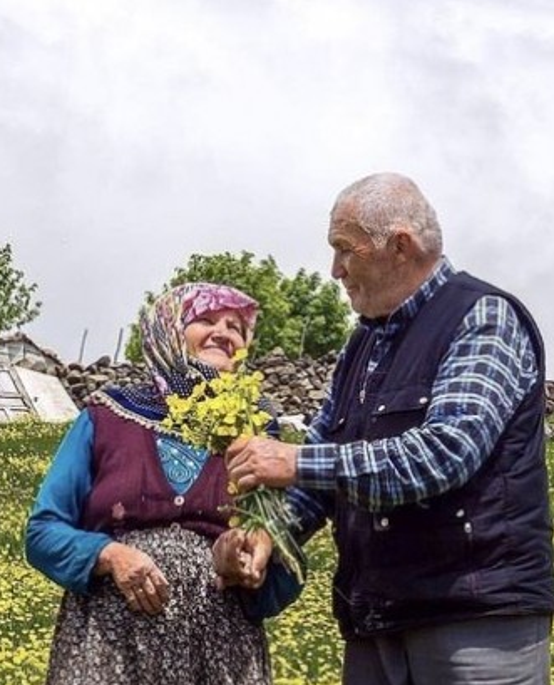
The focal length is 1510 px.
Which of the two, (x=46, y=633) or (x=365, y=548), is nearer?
(x=365, y=548)

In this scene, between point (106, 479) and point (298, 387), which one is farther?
point (298, 387)

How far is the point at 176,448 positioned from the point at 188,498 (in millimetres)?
182

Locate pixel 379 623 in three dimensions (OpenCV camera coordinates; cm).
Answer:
(33, 90, 481)

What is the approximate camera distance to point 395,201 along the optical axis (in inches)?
185

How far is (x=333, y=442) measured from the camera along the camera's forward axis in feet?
16.3

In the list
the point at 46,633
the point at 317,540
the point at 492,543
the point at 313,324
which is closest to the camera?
the point at 492,543

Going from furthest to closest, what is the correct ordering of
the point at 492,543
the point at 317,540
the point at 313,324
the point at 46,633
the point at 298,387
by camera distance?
1. the point at 313,324
2. the point at 298,387
3. the point at 317,540
4. the point at 46,633
5. the point at 492,543

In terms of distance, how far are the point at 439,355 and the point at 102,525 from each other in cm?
134

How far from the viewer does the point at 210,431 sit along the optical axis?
4.84 m

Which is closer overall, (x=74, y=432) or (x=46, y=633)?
(x=74, y=432)

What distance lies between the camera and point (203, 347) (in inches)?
202

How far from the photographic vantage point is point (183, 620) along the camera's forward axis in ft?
16.9

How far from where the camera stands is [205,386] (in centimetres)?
489

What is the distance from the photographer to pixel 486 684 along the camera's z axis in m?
4.69

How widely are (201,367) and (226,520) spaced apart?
56 cm

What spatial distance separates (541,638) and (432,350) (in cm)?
100

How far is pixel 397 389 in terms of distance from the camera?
15.8 ft

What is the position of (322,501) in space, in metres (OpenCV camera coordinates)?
(0.16, 0.55, 5.19)

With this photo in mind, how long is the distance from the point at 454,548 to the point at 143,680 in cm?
125

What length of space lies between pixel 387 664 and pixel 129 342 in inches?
2540

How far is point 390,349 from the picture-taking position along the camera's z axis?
195 inches

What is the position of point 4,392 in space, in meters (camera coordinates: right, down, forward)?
(-6.78, 1.25, 37.59)
